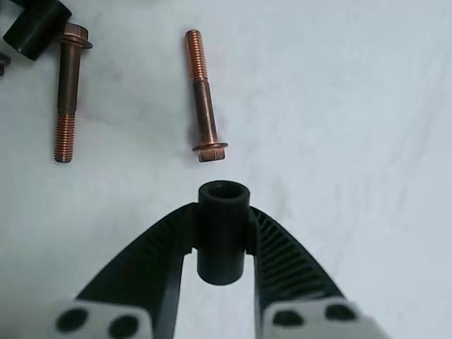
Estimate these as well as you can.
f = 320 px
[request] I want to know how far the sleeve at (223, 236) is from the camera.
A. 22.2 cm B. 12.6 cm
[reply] B.
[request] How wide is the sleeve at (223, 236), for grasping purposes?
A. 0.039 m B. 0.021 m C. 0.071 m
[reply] B.
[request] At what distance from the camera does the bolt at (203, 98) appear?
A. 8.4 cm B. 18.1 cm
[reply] B.
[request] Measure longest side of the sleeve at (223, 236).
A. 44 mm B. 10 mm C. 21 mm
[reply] A.
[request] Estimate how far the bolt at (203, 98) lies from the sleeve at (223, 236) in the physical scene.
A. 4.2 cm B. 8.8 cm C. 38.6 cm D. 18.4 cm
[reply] B.
